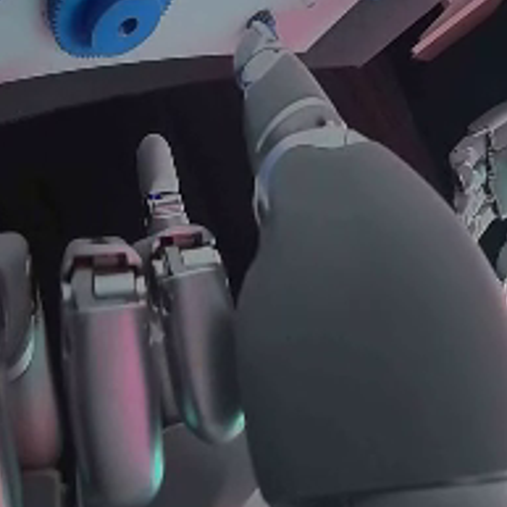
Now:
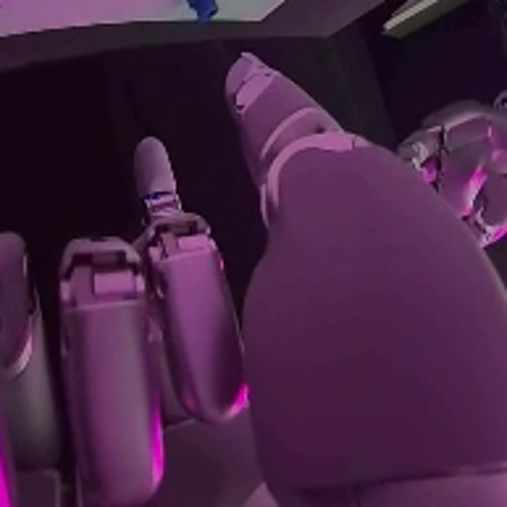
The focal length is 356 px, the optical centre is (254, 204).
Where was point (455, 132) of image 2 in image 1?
[500, 132]
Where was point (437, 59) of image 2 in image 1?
[467, 76]
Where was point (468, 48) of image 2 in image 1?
[497, 60]
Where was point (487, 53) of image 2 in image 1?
out of view
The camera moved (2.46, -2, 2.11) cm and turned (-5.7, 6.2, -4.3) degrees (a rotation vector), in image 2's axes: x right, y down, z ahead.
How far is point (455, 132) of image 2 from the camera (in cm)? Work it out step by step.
Same point in image 1: (500, 132)
Lens distortion: too large to triangulate
Depth by eye ≈ 27.9 cm
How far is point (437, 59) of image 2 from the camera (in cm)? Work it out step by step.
Same point in image 1: (467, 76)
Lens distortion: too large to triangulate
Depth by eye ≈ 221.9 cm
